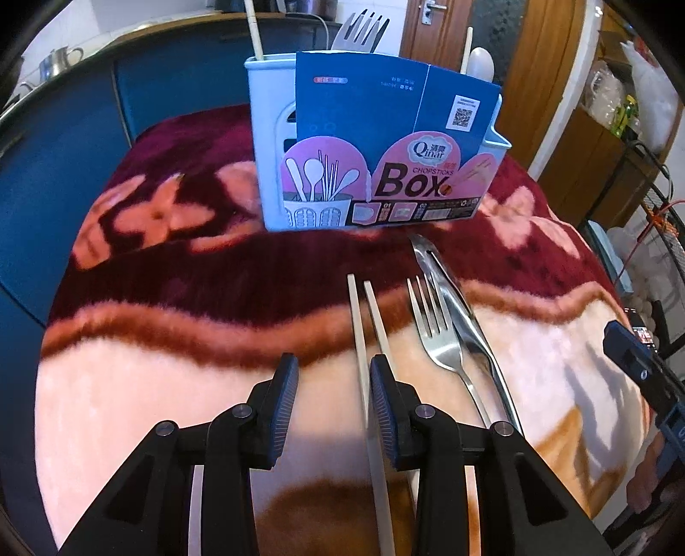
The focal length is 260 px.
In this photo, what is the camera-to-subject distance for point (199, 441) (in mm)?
65

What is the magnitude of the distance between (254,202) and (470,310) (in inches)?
7.14

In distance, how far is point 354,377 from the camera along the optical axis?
0.124 m

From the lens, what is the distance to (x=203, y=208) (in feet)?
0.640

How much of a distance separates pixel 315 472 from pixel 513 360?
0.130m

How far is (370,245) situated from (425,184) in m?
0.056

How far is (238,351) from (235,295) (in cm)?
3.4

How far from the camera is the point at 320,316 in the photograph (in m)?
0.139

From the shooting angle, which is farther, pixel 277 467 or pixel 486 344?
pixel 486 344

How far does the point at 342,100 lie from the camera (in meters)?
0.105

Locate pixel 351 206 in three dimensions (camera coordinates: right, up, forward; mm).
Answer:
(10, 56, 165)

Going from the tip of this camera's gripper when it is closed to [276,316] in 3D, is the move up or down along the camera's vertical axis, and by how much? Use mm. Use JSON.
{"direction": "up", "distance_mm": 22}

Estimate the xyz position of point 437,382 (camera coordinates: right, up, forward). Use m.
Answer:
(0.053, -0.047, 0.125)

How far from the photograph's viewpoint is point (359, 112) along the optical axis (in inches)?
4.36

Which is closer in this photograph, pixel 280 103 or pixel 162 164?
pixel 280 103

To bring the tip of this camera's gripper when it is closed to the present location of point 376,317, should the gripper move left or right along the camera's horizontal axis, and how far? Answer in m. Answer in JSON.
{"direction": "right", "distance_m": 0.021}

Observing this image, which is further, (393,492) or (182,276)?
(182,276)

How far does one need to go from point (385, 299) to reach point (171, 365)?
0.408 feet

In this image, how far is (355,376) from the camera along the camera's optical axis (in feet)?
0.407

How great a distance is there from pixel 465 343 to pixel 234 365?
12.6 centimetres

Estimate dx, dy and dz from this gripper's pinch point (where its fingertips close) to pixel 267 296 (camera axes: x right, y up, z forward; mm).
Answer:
(-38, 33, 12)

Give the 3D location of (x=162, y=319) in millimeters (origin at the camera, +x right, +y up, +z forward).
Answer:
(-100, -15, 128)

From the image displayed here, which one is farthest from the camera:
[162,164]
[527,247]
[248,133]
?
[248,133]

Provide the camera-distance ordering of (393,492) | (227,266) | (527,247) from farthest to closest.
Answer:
(527,247) → (227,266) → (393,492)

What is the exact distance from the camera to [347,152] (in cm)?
12.9

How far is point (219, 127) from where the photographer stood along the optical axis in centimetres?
27.4

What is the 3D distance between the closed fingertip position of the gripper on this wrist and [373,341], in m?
0.022
